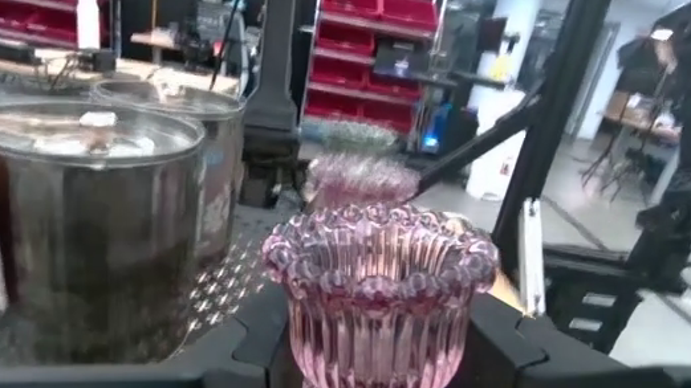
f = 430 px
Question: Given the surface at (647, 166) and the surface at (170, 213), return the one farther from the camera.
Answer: The farther one is the surface at (647, 166).

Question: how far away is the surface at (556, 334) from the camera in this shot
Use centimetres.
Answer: I'd say 6.9 cm.

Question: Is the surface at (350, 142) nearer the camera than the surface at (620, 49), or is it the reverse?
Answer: The nearer one is the surface at (350, 142).

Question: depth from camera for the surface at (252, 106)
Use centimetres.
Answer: Roughly 55.7 cm.

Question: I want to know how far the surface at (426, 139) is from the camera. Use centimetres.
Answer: It's 425.5 cm away.

